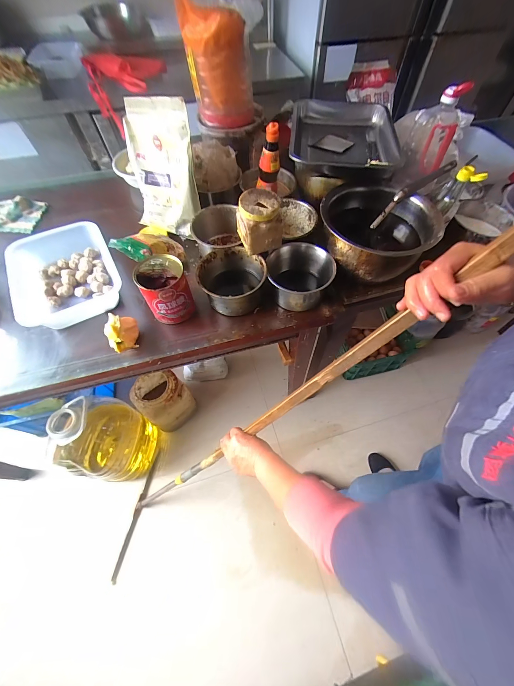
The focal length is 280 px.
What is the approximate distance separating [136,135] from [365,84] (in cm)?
66.1

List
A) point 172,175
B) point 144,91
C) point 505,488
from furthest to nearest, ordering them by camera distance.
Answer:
point 144,91 > point 172,175 > point 505,488

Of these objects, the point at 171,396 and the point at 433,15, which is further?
the point at 433,15

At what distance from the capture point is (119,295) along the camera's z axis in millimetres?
671

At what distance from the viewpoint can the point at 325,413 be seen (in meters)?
1.283

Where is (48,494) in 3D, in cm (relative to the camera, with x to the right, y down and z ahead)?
(-88.7, 64.6, 122.6)

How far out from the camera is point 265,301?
2.179ft

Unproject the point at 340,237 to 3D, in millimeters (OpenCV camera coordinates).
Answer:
(172, -216, 558)

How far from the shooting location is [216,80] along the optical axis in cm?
69.2

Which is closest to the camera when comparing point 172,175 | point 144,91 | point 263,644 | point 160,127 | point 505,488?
point 505,488

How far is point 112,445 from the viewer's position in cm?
116.6

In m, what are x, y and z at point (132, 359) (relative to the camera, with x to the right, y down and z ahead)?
(-0.271, 0.037, 0.618)

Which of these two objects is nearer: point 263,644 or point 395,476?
point 395,476

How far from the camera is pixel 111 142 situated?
4.361 ft

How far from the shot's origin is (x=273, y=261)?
661 mm

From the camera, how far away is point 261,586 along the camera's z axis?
1025 millimetres

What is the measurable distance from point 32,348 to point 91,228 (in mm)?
331

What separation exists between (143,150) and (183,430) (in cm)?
106.9

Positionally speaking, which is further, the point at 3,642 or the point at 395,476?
the point at 3,642

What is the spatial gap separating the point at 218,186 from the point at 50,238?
457 mm

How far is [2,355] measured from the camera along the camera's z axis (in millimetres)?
638

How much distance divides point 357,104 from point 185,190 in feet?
1.794

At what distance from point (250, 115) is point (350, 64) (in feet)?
3.635
